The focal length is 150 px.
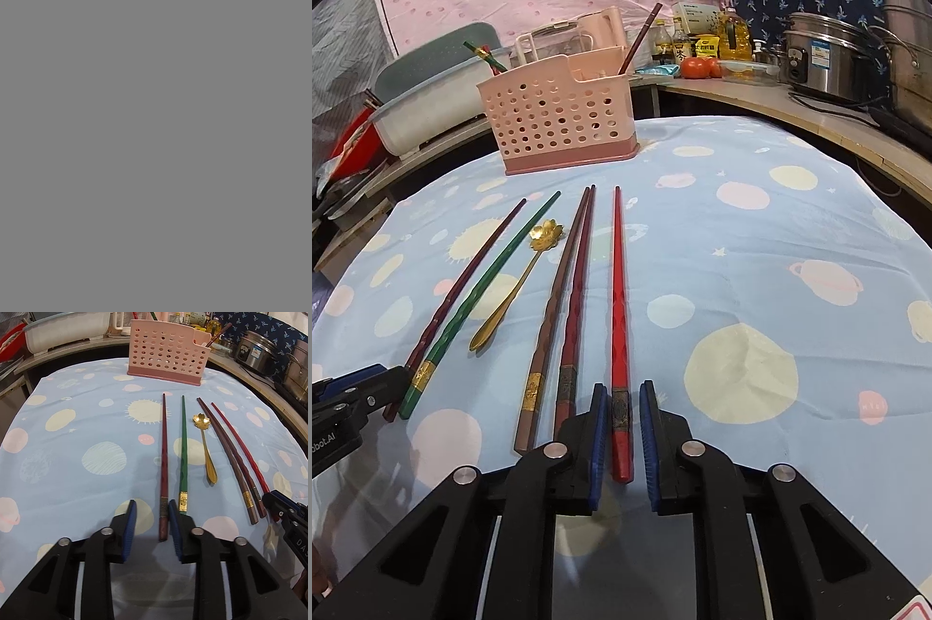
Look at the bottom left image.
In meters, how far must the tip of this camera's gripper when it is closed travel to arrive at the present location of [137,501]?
0.01

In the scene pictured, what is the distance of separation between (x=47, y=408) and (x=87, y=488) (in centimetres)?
19.3

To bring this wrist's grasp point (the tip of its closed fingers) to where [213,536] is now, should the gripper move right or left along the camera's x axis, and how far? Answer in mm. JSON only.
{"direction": "right", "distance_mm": 37}

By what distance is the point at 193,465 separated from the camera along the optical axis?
0.16m

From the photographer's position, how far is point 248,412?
27.8cm

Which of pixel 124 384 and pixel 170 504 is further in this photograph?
pixel 124 384

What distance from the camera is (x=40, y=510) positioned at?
0.11 meters

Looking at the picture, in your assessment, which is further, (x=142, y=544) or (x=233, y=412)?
(x=233, y=412)

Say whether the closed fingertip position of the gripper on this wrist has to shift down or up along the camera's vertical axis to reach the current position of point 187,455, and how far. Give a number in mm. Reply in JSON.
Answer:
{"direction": "up", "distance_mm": 48}

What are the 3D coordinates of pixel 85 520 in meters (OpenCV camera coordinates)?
(-0.061, 0.049, 0.113)

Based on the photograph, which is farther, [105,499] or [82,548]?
[105,499]

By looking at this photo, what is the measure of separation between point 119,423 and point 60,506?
12.8 cm

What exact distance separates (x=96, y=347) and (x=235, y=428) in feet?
1.88

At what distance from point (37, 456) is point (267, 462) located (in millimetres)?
339

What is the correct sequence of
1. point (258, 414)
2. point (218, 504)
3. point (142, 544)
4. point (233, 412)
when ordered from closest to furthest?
point (142, 544) → point (218, 504) → point (233, 412) → point (258, 414)

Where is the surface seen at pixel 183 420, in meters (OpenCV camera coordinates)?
(0.045, -0.069, 0.209)

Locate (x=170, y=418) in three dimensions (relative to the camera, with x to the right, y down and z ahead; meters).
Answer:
(0.024, -0.071, 0.210)

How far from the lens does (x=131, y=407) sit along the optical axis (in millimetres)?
214

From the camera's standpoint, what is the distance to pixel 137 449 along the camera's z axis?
16.7cm

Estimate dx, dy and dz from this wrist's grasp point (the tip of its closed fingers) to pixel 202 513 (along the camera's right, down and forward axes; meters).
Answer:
(0.049, 0.012, 0.001)

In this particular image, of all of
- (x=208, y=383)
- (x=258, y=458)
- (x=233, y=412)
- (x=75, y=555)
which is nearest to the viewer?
(x=75, y=555)

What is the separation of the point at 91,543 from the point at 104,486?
0.07 metres

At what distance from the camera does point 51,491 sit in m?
0.12

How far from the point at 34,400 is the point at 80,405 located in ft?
0.44

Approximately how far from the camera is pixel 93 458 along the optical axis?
0.497 feet

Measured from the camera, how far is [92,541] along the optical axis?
67mm

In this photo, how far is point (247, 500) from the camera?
5.52 inches
